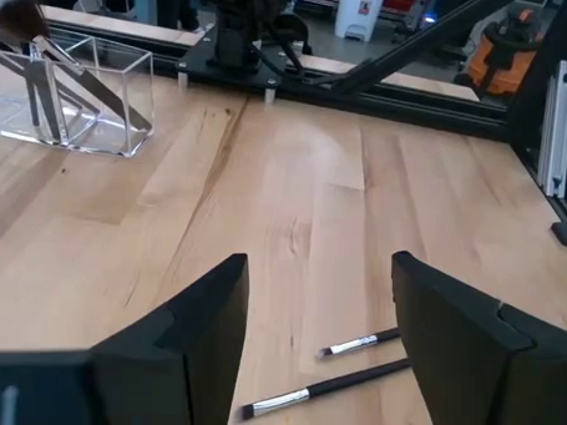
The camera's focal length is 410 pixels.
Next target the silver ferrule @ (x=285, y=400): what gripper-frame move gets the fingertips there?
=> 0.4 in left, then 4.4 in down, then 2.6 in forward
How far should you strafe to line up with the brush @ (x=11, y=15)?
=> 7.8 in left
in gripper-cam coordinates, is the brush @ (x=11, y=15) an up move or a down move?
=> up
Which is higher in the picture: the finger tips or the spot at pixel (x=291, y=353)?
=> the finger tips
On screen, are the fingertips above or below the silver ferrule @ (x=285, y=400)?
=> above
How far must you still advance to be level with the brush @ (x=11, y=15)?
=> approx. 8.0 in
